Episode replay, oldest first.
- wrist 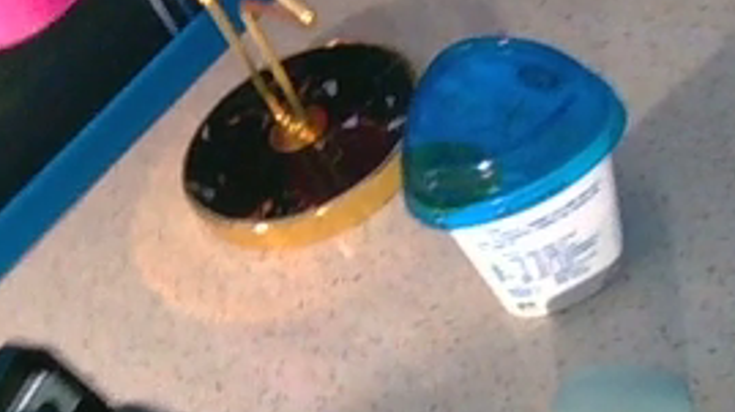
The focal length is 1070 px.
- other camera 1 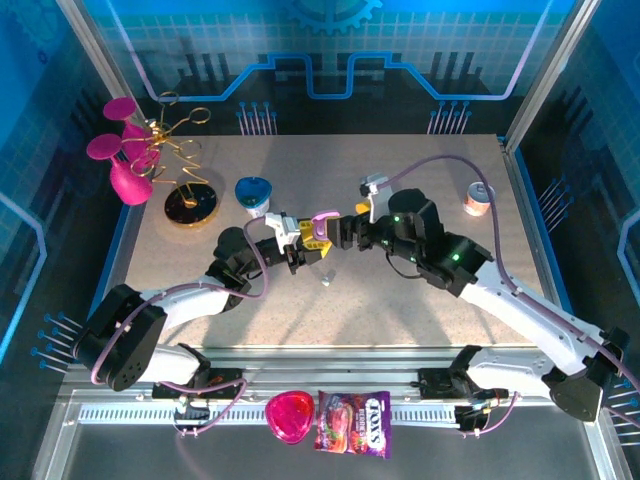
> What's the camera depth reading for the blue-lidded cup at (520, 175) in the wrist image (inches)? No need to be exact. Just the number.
17
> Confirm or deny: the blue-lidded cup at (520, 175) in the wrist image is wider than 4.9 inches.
No
